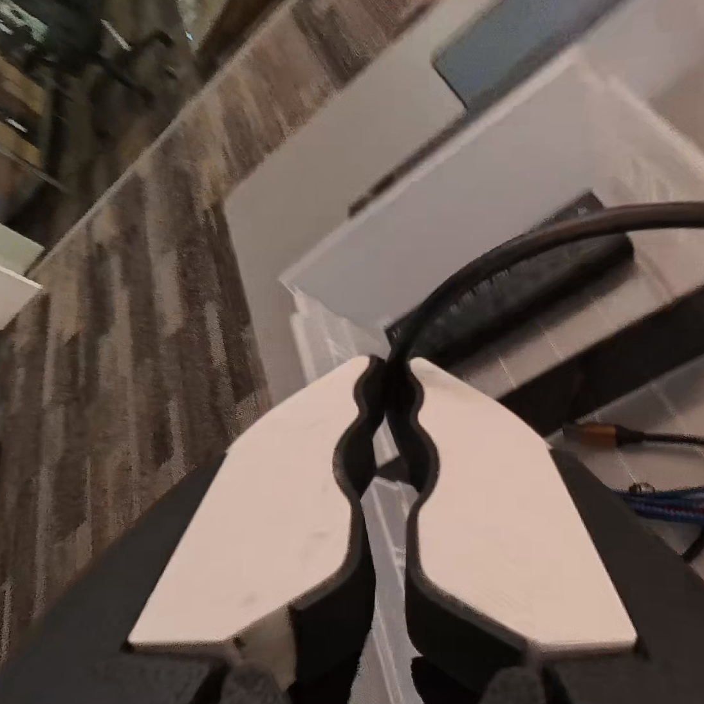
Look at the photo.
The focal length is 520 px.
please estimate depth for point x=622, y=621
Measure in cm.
6.0
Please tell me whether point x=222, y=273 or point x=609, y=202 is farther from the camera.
point x=222, y=273
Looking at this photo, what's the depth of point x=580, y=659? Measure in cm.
5.7
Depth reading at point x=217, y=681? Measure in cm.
5.9
